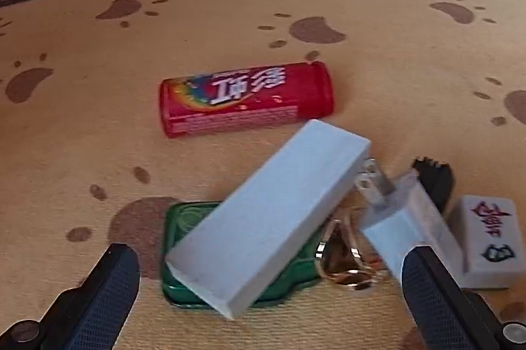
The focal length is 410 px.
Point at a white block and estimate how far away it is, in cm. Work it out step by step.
Location: (268, 217)
Opposite edges: (245, 181), (304, 244)
Span in pixels = sqrt((304 - 245)^2 + (244 - 181)^2) = 86 px
True span: about 3.2 cm
Depth = focal length * true span / span in pixels = 410 * 3.2 / 86 = 15.3 cm
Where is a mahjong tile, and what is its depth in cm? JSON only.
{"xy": [491, 240], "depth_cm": 14.7}
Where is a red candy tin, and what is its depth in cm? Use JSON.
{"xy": [245, 97], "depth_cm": 20.3}
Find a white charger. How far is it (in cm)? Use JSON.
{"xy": [406, 227], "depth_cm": 13.0}
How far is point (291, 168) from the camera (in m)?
0.157
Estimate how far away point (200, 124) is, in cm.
20.3
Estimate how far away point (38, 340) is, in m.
0.067
